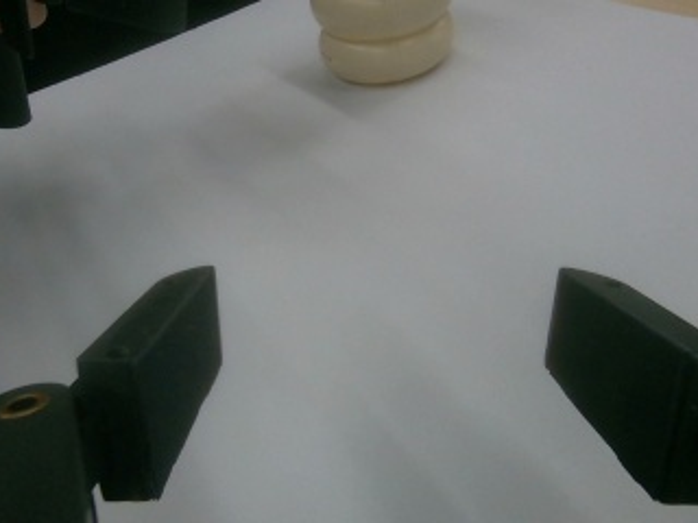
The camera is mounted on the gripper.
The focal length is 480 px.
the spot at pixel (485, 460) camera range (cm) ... 16.5
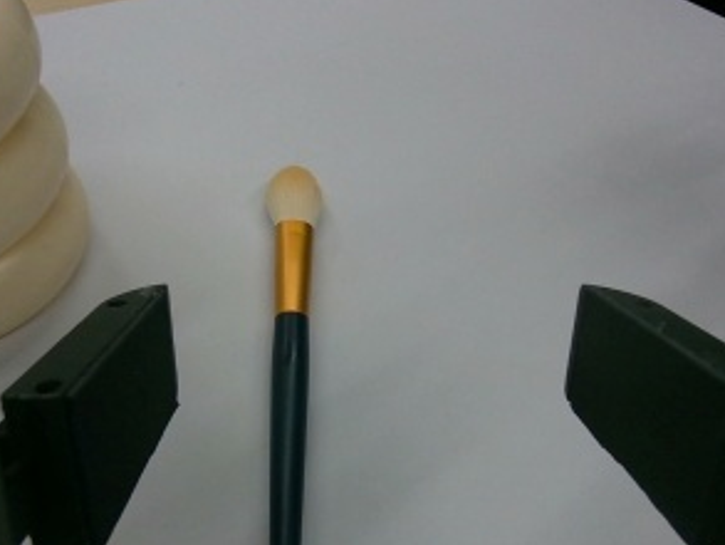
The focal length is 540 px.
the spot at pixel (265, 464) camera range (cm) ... 16.7
